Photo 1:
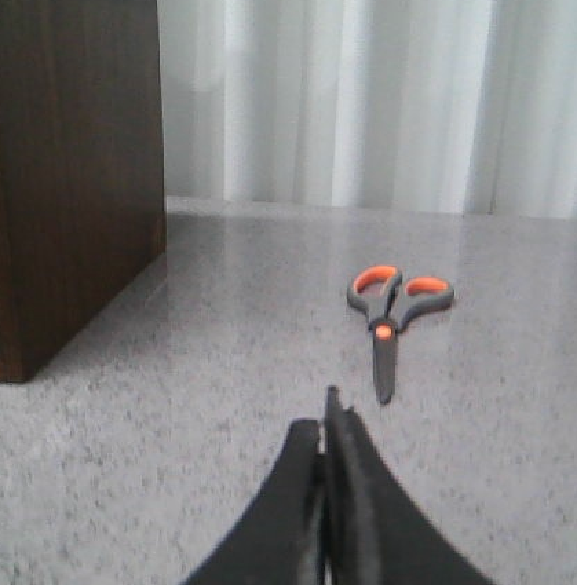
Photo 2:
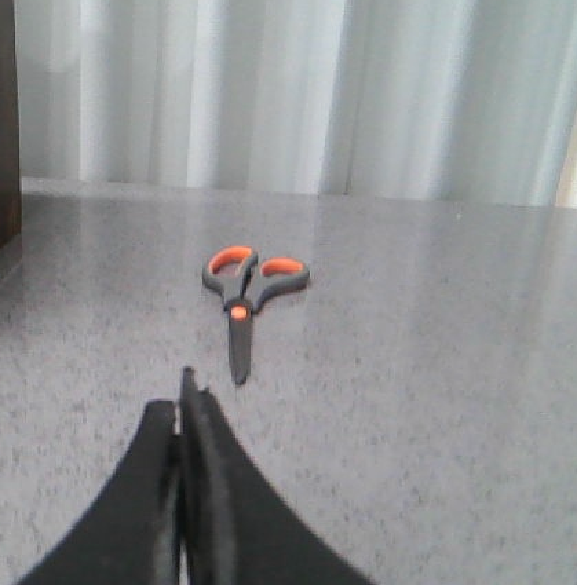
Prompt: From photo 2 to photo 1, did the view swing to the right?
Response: no

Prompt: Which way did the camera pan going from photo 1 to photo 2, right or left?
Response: right

